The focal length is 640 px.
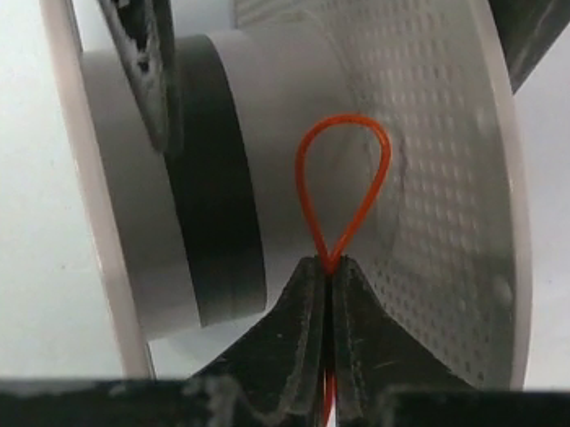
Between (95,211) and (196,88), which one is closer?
(95,211)

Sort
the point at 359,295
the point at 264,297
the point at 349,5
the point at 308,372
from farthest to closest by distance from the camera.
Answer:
the point at 264,297, the point at 349,5, the point at 359,295, the point at 308,372

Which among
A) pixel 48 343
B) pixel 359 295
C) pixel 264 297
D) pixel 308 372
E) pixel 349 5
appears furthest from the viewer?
pixel 48 343

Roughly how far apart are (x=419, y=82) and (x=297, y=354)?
0.197 ft

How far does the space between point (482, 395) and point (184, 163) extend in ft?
0.423

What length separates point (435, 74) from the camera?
11.5 cm

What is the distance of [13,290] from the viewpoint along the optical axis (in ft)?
0.873

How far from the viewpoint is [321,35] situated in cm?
16.3

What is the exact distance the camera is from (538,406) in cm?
3.3

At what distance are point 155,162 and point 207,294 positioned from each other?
3.8 cm

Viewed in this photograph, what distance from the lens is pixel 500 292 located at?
0.108 m

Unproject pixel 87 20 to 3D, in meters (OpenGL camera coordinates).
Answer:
(-0.082, 0.081, -0.271)

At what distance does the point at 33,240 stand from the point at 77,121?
0.194 m

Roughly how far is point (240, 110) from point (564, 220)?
234 millimetres

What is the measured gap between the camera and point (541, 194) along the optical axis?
0.326 m

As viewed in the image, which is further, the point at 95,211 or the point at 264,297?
the point at 264,297

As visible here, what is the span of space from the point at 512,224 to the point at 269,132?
0.242ft

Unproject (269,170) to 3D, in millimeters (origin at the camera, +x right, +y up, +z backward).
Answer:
(-4, 11, -160)

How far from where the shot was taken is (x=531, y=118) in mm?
327

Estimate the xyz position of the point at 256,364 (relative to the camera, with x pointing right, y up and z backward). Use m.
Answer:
(-0.004, -0.020, -0.086)

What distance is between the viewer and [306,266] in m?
0.135

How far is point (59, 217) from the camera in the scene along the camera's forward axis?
0.271 metres

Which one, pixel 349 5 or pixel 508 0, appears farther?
pixel 349 5
